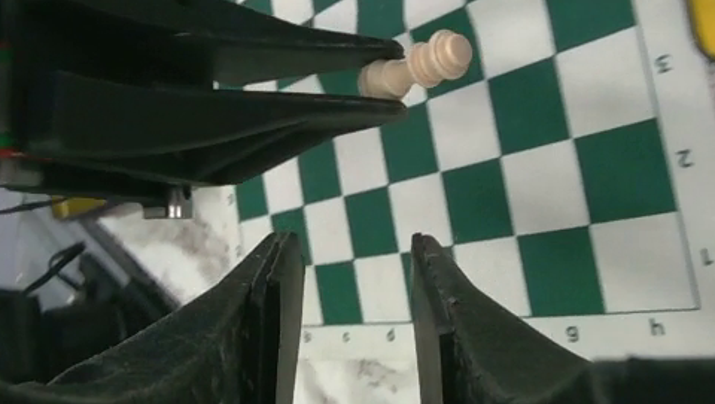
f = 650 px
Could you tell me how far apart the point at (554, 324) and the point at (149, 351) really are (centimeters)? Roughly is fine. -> About 24 cm, straight-line.
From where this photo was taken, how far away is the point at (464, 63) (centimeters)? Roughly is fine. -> Maybe 20 cm.
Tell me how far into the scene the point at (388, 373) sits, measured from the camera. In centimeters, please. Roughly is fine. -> Roughly 37 cm.
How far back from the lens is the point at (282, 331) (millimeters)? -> It's about 109 mm away.
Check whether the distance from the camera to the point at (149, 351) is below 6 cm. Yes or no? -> No
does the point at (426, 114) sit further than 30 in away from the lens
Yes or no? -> No
